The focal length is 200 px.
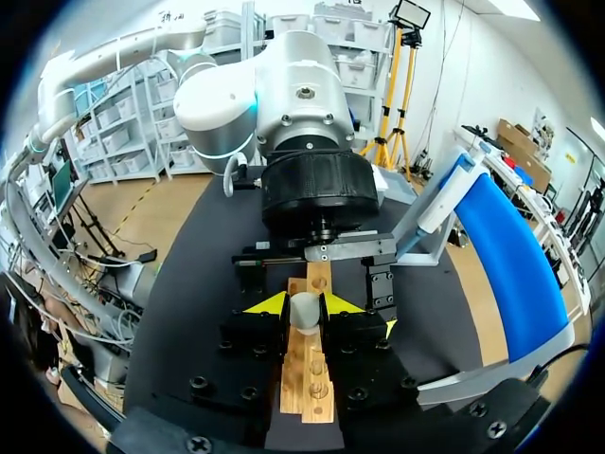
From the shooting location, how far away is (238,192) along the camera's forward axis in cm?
56.9

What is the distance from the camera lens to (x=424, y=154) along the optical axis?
211.7 cm

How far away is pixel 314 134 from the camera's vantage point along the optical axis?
15.3 centimetres

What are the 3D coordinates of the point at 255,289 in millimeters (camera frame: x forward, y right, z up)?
(151, -38, -50)

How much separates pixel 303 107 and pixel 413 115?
2455 mm

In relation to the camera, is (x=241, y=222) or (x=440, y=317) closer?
(x=440, y=317)

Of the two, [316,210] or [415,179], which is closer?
[316,210]

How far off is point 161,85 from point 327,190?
2.363 m

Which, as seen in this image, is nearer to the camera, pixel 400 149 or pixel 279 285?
pixel 279 285

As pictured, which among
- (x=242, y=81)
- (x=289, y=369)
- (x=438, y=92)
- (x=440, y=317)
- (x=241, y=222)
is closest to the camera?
(x=242, y=81)

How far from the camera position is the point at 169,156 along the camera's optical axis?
2001 millimetres

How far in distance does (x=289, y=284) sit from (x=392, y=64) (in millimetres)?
1678

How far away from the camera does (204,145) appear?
221mm

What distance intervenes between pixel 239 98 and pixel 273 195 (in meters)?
0.158

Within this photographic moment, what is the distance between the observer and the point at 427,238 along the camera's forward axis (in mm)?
442

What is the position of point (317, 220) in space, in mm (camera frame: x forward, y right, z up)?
(105, 8, 4)

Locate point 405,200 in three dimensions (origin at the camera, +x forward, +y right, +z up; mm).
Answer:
(514, 295, 75)

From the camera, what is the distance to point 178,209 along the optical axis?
5.503ft

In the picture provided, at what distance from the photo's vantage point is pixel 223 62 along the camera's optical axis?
1.469m

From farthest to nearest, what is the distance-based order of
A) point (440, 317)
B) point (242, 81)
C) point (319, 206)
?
1. point (440, 317)
2. point (242, 81)
3. point (319, 206)

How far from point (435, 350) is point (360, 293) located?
0.194 m

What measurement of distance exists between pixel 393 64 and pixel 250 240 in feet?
5.325

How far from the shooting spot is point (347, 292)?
353 millimetres
